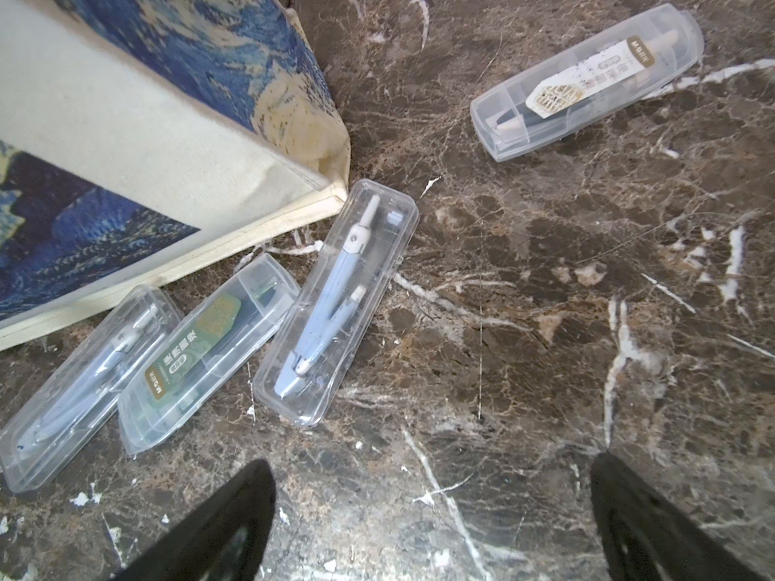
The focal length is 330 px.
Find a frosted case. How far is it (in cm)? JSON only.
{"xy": [65, 412], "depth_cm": 21.3}
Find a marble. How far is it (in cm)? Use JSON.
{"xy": [630, 293], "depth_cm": 17.7}
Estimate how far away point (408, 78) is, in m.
0.236
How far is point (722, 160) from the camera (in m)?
0.183
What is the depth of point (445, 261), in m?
0.201
